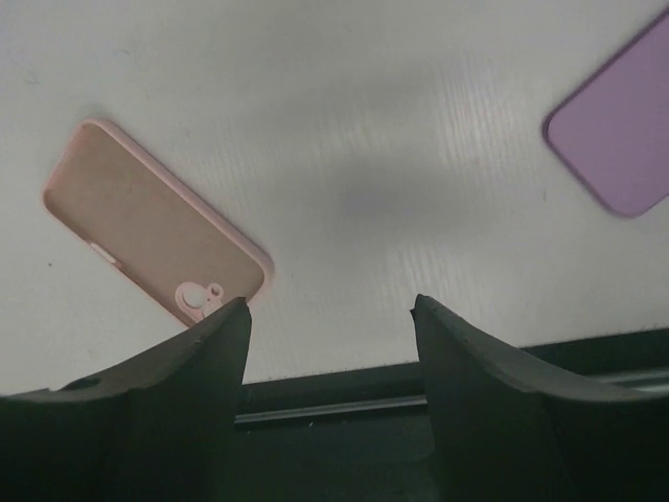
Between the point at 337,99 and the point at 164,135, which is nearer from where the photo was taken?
the point at 337,99

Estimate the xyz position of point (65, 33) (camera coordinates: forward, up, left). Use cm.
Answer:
(23.9, 13.2, 16.0)

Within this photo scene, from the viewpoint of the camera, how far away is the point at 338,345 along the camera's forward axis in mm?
268

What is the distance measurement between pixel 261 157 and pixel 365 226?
73 millimetres

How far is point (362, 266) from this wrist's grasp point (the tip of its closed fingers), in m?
0.10

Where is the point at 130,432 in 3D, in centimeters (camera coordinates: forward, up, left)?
(6.1, -2.6, 3.1)

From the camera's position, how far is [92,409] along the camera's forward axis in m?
0.05

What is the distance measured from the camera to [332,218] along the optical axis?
0.801 ft

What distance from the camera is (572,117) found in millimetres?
202

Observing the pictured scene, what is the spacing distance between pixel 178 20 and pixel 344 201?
13.7 cm

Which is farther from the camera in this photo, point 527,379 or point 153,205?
point 153,205

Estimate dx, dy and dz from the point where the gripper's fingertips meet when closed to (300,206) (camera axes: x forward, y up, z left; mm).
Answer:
(96, 48, 20)

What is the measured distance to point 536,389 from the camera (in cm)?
6.7

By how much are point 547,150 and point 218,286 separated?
8.30 inches

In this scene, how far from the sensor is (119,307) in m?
0.29

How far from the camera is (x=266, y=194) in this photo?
0.809 feet

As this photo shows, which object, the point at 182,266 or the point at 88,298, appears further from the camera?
the point at 88,298

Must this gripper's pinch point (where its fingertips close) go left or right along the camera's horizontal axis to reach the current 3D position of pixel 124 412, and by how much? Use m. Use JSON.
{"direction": "left", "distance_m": 0.030}

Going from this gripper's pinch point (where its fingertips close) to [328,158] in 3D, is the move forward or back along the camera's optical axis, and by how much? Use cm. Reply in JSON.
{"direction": "forward", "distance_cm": 8.5}

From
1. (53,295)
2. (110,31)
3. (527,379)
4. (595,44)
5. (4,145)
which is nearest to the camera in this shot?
(527,379)

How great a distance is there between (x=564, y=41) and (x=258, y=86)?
16.0 cm

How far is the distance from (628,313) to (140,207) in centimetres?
30.2

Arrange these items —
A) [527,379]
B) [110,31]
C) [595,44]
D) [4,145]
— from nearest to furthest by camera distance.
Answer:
1. [527,379]
2. [595,44]
3. [110,31]
4. [4,145]

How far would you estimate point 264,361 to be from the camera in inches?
11.05

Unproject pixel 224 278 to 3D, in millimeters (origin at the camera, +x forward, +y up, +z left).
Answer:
(267, -14, 73)

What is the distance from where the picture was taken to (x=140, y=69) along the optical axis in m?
0.24

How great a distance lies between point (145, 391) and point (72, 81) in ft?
0.84
